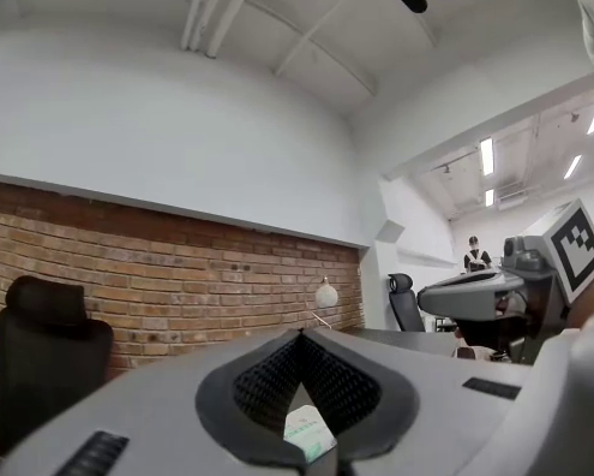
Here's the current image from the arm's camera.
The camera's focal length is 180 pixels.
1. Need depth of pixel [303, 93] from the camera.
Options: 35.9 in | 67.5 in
67.5 in
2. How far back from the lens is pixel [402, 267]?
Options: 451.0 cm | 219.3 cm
219.3 cm
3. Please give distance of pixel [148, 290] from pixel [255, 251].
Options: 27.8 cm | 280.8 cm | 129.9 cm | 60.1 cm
60.1 cm
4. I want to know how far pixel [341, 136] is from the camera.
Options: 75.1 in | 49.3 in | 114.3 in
75.1 in
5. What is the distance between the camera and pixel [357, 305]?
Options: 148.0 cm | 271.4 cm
148.0 cm
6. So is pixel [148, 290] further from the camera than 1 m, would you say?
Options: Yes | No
No
